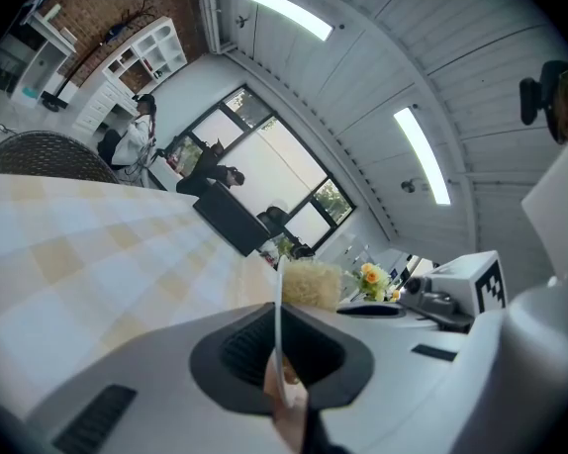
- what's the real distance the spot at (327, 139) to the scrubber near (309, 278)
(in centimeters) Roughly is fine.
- Approximately 295 cm
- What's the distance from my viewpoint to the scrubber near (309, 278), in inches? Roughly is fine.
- Approximately 5 in
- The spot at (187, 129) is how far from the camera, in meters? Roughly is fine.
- Approximately 2.20 m
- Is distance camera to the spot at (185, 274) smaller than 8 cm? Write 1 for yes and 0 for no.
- 0
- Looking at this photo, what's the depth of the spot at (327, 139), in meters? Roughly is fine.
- Approximately 2.46 m
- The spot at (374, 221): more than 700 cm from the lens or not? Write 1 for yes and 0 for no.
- 0
